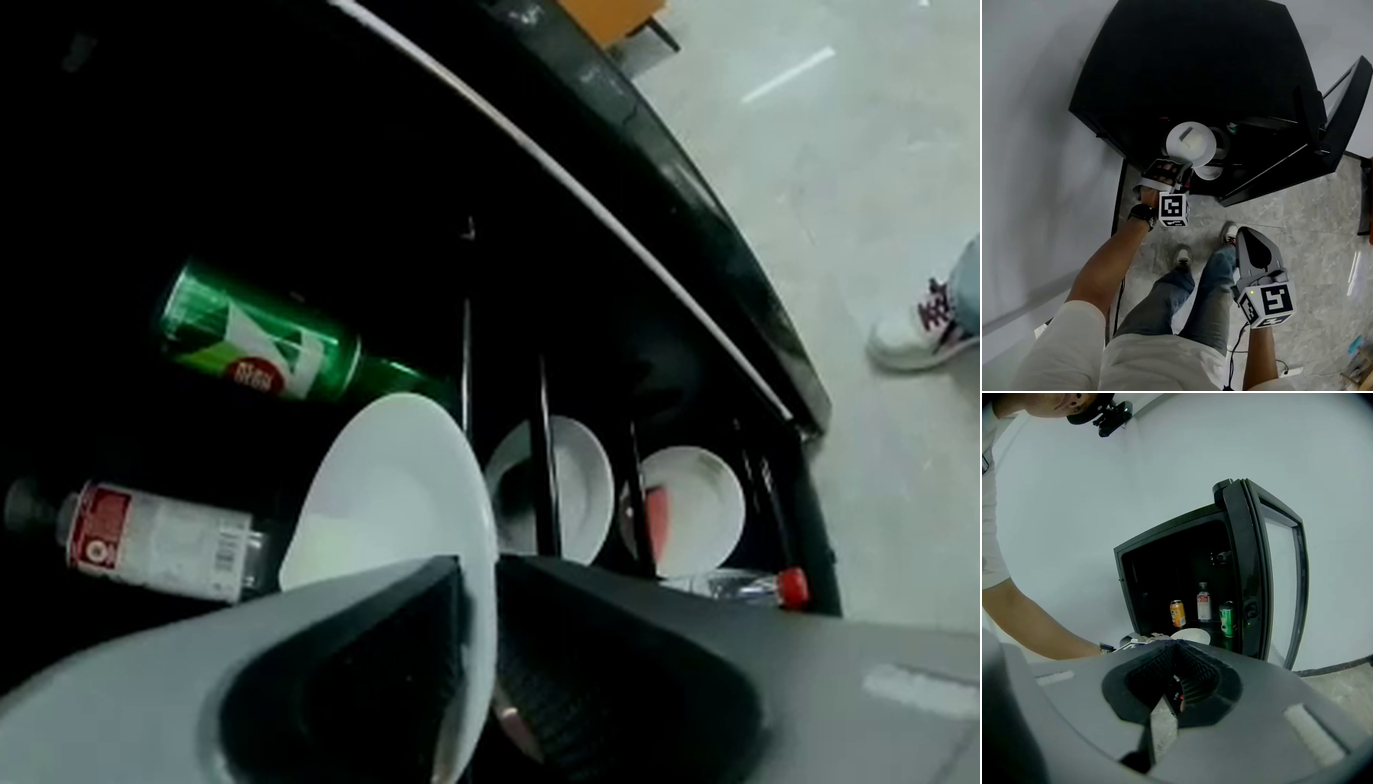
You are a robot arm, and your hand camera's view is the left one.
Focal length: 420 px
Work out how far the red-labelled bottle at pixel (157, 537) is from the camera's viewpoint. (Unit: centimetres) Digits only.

21.6

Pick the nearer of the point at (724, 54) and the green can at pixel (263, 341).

green can at pixel (263, 341)

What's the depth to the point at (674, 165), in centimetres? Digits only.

20.8

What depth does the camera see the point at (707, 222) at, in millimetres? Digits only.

241

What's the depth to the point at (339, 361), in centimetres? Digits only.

23.9

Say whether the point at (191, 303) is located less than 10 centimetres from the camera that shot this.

No

